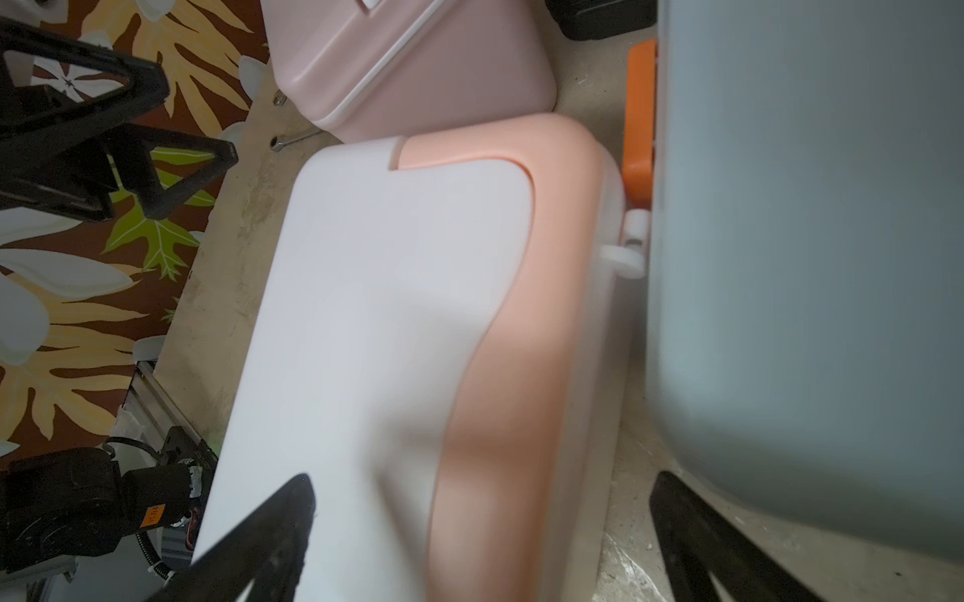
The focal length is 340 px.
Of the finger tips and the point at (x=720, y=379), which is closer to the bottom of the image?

The finger tips

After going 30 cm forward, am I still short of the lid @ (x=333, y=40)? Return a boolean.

False

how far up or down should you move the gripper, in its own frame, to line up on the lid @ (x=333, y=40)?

Up by 12.4 cm

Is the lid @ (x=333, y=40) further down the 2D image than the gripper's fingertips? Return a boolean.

False

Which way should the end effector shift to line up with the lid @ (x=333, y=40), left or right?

left

